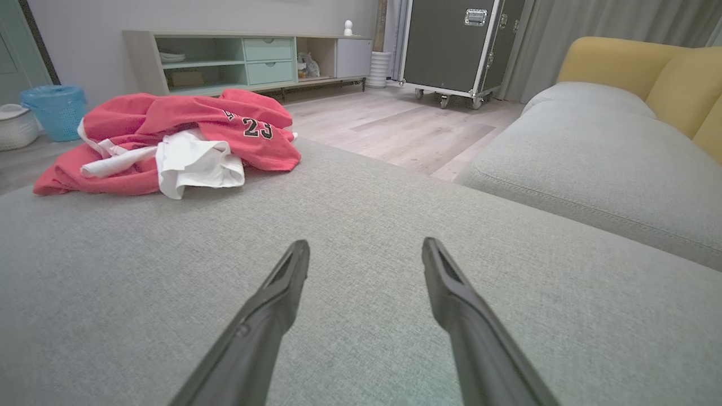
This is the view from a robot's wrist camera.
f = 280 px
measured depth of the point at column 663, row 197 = 433 mm
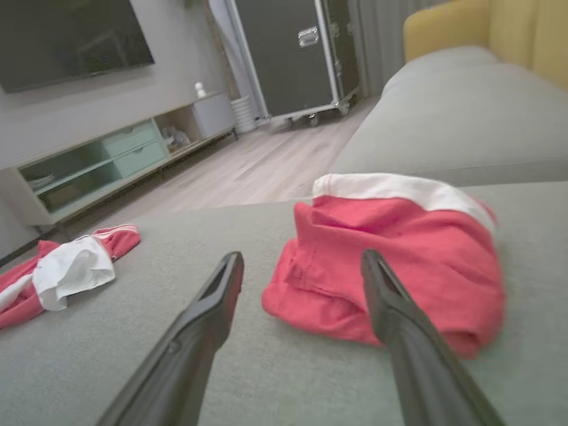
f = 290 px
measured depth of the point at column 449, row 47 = 2245 mm
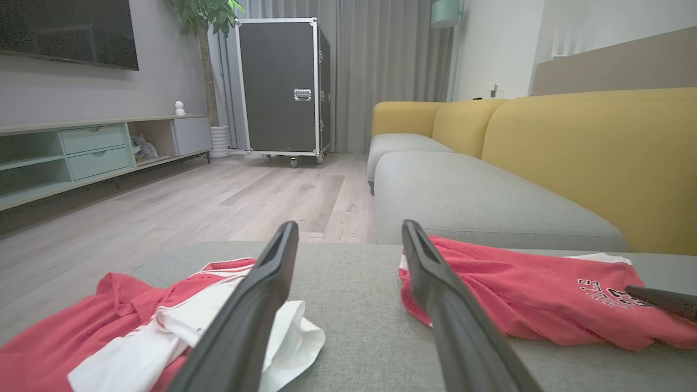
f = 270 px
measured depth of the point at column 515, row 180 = 951 mm
